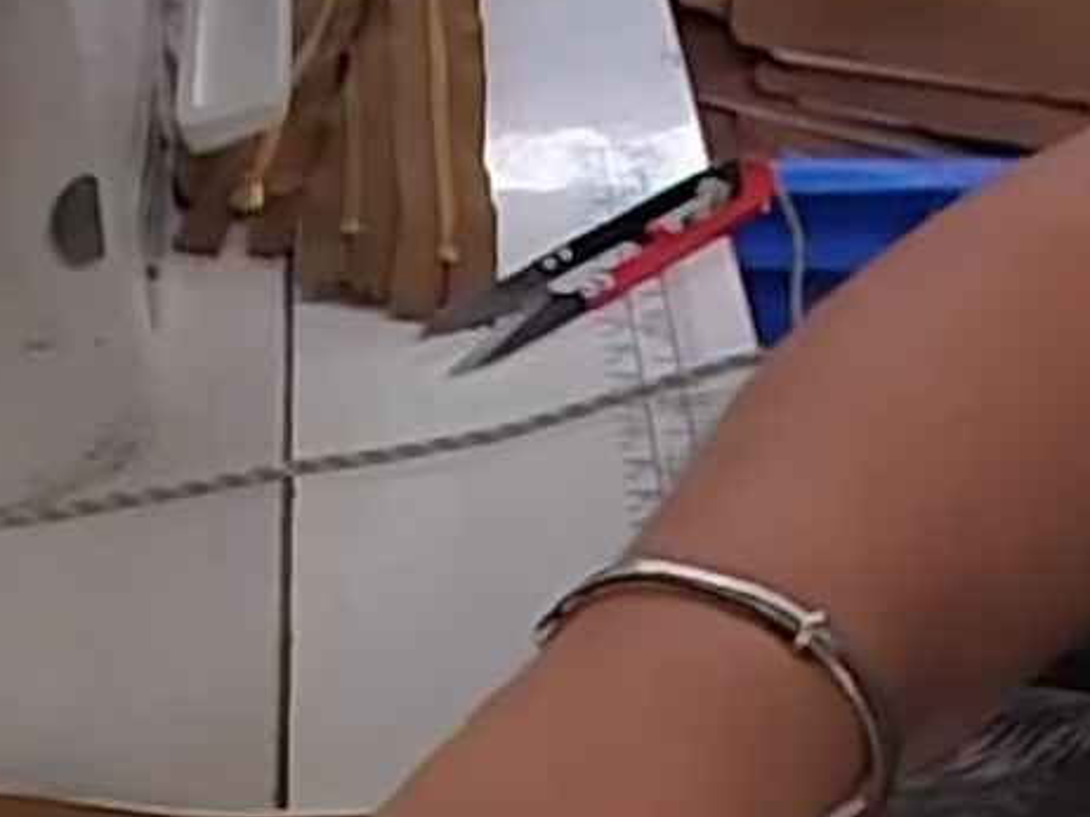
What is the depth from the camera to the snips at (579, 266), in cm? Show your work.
Edge pixels: (432, 337), (757, 161)
Physical size parallel to the image plane ≈ 9.3 cm
Apparent size = √((757 - 432)² + (337 - 161)²) = 370 px
Focal length ≈ 1800 px
Depth = focal length × physical size / apparent size = 1800 × 9.3 / 370 = 45.2 cm
